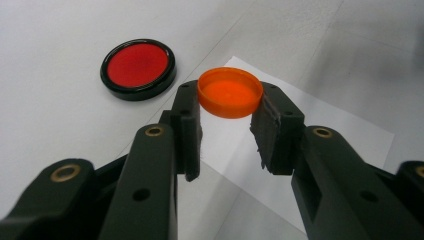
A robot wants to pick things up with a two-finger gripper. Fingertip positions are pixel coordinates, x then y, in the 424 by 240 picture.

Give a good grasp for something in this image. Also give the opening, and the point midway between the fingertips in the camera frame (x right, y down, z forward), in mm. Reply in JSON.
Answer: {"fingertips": [[93, 88], [184, 56]], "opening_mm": 90, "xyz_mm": [-68, -46, 207]}

